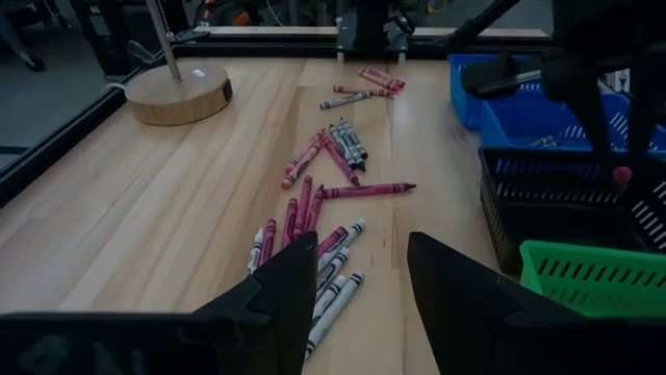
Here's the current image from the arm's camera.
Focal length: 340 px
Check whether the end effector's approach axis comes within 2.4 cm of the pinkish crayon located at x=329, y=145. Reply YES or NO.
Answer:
NO
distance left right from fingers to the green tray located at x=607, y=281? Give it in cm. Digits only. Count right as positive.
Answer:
17
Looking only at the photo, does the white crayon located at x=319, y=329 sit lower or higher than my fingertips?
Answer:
lower
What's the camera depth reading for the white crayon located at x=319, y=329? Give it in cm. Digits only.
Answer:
23
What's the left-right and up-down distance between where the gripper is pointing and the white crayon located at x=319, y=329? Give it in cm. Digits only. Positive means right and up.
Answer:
(-2, -11)
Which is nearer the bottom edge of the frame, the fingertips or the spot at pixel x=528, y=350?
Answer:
the spot at pixel x=528, y=350
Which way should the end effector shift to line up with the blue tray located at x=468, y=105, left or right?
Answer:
right
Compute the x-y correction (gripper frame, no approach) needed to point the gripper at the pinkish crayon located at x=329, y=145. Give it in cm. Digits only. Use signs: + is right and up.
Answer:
(-2, -3)
